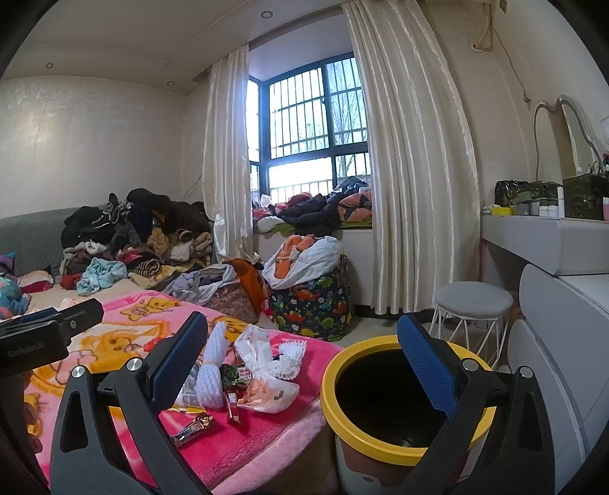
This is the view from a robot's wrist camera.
sensor-to-spot at (414, 179) distance (meters)	1.20
sensor-to-spot at (111, 222) distance (meters)	1.37
sensor-to-spot at (235, 102) distance (meters)	1.75
sensor-to-spot at (462, 111) distance (meters)	0.97
